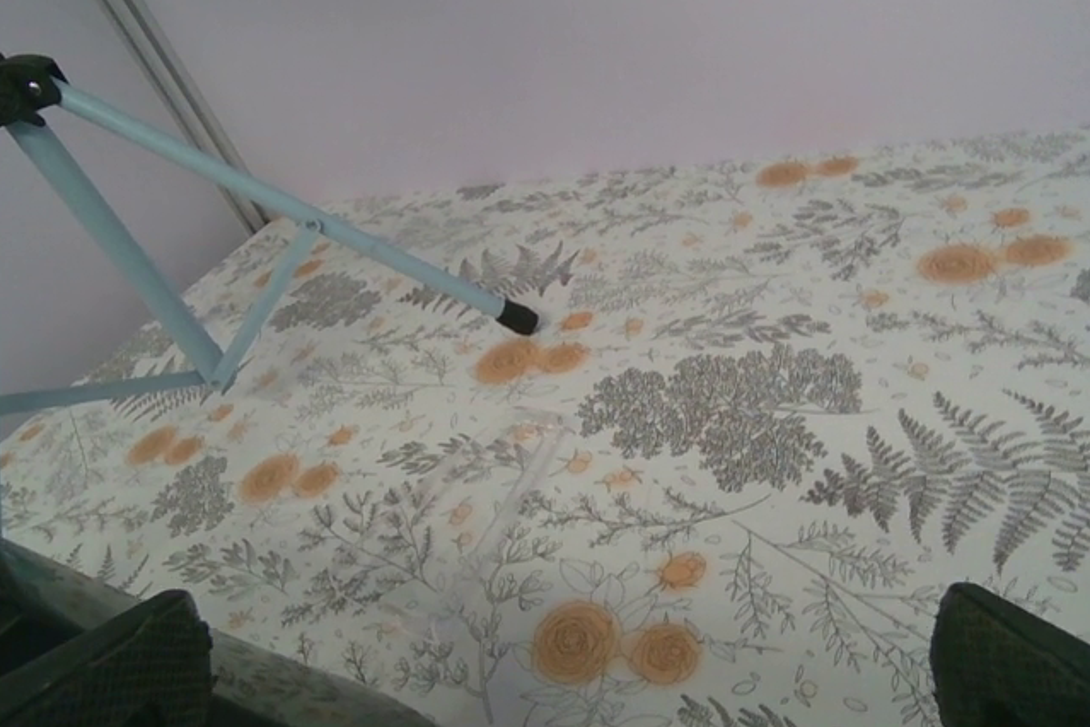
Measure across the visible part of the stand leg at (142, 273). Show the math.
Actual size ≈ 17.8 cm
Endpoints: (25, 125), (216, 365)
Size in the image = sqrt((216 - 25)^2 + (365 - 125)^2) = 307 px
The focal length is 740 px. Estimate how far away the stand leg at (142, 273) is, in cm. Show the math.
Distance = focal length * actual size / size in the image = 740 * 17.8 / 307 = 42.9 cm
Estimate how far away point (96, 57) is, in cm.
75.0
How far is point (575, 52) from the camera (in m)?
0.609
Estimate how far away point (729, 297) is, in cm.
46.7
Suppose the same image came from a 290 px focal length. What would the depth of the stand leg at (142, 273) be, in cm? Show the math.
Distance = focal length * actual size / size in the image = 290 * 17.8 / 307 = 16.8 cm
